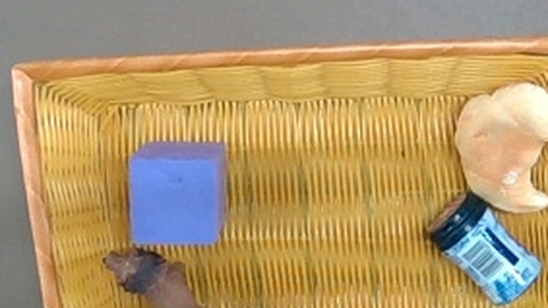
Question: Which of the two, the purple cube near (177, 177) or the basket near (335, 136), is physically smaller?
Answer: The purple cube.

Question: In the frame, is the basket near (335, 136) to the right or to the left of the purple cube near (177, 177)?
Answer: Right.

